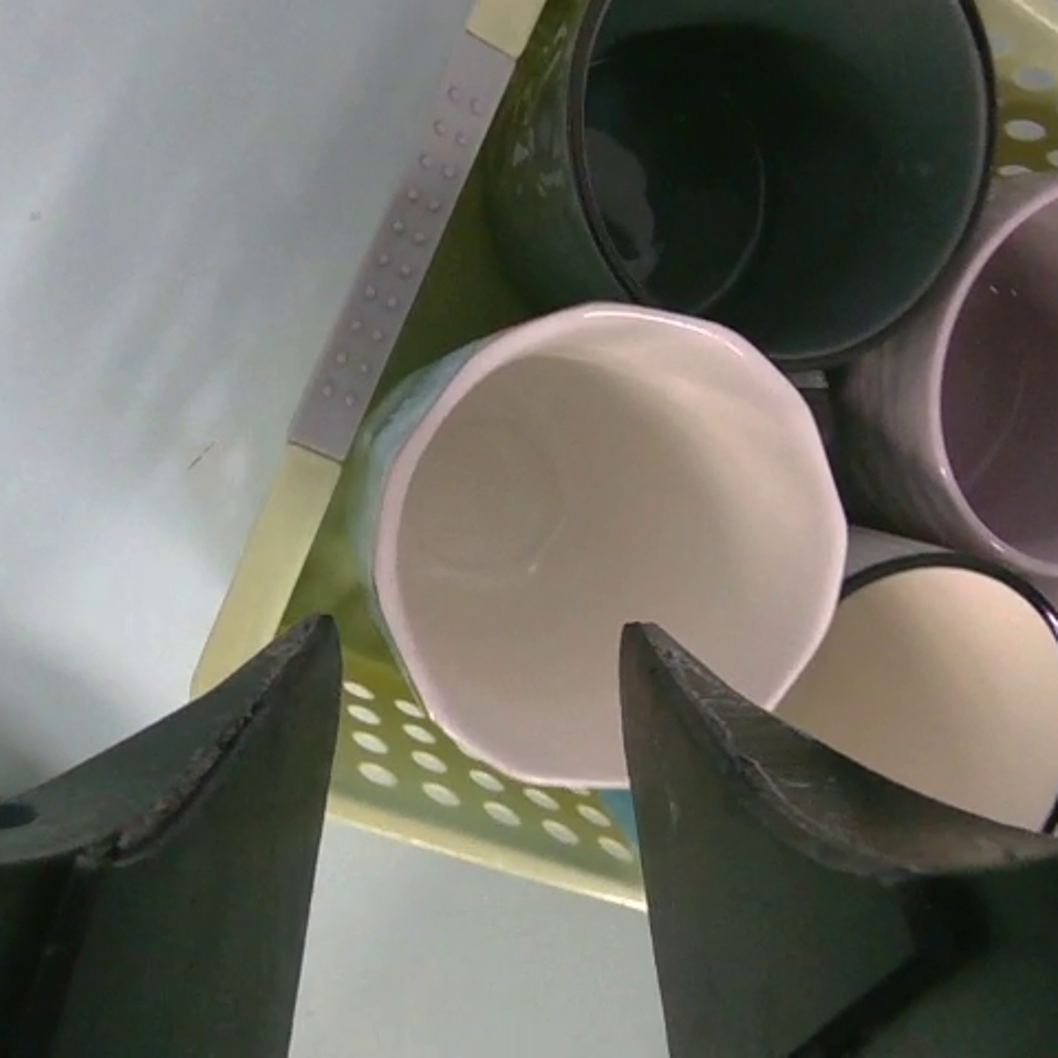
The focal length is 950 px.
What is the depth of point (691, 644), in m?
0.185
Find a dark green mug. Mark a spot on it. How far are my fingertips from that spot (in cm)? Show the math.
Where the fingertips would meet: pixel (474, 652), depth ≈ 14.9 cm
Dark green mug: pixel (741, 142), depth ≈ 26.0 cm
Forward = object depth - fingertip depth = 26.0 - 14.9 = 11.1 cm
Right of the fingertips ≈ 7.2 cm
Down from the fingertips ≈ -12.6 cm
Distance = √(forward² + right² + down²) = √(11.1² + 7.2² + (-12.6)²) = 18.3 cm
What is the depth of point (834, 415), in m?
0.228
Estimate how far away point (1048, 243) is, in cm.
24.7
